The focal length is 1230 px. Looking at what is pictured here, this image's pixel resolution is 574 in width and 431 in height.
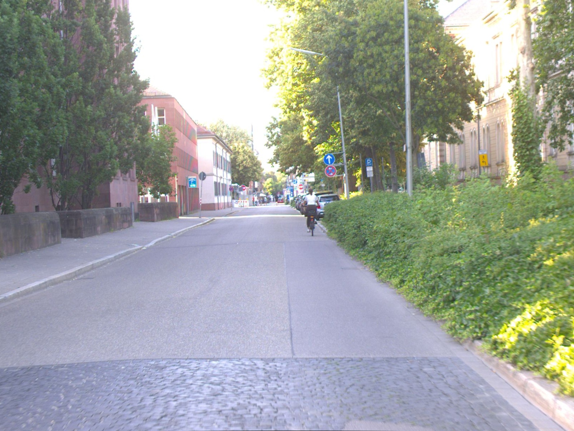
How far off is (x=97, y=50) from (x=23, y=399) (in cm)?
3983

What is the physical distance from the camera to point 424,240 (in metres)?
20.0

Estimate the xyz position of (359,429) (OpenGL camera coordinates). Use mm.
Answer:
(509, -1487, -8628)

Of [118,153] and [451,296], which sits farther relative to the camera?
[118,153]

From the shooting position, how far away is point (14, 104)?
27.6 m

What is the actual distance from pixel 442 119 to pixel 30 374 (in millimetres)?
33908

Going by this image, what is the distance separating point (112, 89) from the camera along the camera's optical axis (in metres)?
52.1

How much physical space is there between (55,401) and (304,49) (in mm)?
70496

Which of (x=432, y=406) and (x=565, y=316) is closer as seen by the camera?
(x=432, y=406)

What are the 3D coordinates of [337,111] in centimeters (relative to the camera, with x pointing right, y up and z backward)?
(294, 605, -7185)

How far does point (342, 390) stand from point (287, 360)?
1865mm

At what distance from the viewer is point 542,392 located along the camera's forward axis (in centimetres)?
923

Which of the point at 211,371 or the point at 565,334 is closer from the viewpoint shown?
the point at 565,334

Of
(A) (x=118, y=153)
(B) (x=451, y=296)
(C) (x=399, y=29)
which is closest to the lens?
(B) (x=451, y=296)

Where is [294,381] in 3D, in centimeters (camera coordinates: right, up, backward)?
(6, -144, -1074)

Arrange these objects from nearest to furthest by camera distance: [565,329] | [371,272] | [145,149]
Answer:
[565,329]
[371,272]
[145,149]

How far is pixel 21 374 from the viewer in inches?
464

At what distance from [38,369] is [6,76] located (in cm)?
1704

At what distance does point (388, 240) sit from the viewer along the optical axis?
24110 millimetres

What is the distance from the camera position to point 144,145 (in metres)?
55.9

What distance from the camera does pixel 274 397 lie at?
10.0m

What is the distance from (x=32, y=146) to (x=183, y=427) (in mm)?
24165

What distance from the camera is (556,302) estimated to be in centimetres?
1141
